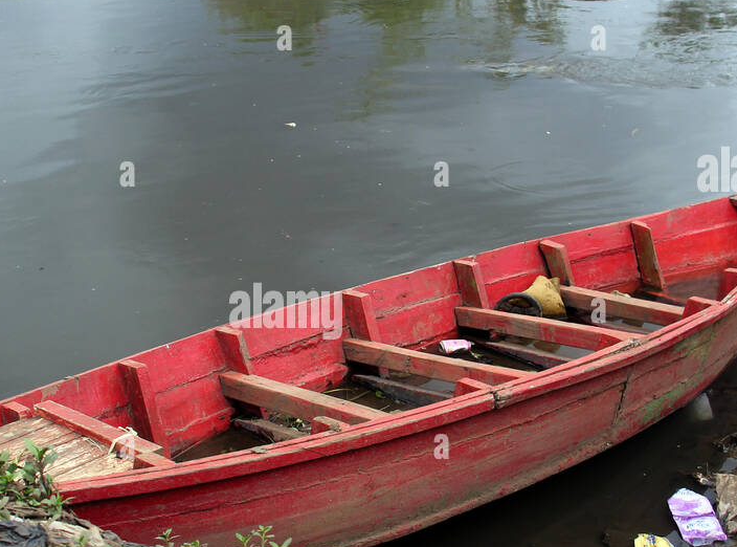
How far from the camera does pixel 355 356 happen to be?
7203mm

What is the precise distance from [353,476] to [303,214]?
5.09m

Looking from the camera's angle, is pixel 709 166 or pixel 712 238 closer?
pixel 712 238

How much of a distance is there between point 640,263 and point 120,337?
4434 mm

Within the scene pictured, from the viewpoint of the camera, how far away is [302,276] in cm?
916

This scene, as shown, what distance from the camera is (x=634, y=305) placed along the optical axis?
7.90 meters

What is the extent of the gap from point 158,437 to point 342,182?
5448 millimetres

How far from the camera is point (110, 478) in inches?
182

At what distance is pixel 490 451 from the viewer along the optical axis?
6136 mm

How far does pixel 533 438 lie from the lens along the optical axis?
6383 mm

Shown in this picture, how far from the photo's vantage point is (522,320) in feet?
24.9

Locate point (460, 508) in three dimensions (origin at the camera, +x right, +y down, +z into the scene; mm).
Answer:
(548, 1408, 6136)

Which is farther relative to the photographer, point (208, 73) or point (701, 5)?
point (701, 5)

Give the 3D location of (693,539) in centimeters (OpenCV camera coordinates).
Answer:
(195, 160, 627)

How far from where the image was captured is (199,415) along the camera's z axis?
6440mm

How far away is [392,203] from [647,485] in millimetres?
4484

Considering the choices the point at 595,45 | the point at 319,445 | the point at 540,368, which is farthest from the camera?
the point at 595,45

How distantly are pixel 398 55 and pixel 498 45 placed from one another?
154cm

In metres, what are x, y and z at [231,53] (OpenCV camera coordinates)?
(-1.92, -3.05, 14.55)

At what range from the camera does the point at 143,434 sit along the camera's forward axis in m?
6.01

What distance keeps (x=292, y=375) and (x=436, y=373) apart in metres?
1.01

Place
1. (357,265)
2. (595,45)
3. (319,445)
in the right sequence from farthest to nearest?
(595,45), (357,265), (319,445)

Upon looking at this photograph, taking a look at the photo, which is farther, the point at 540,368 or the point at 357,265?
the point at 357,265
